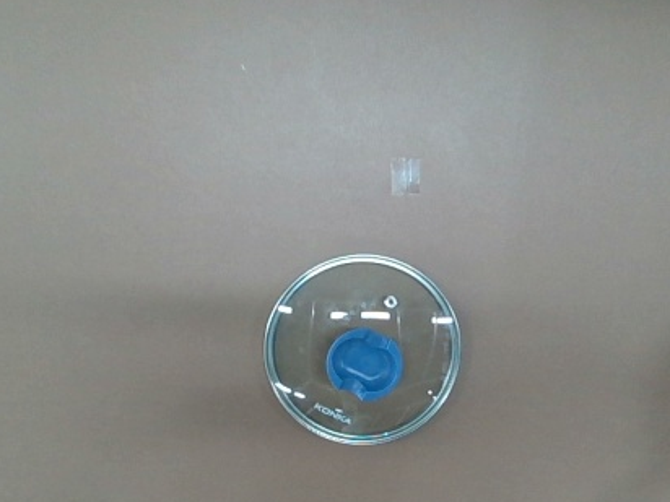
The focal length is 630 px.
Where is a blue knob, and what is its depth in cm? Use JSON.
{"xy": [363, 359], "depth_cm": 50.8}
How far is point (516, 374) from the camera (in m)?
0.561
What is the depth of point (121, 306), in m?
0.553
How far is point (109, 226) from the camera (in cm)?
54.0
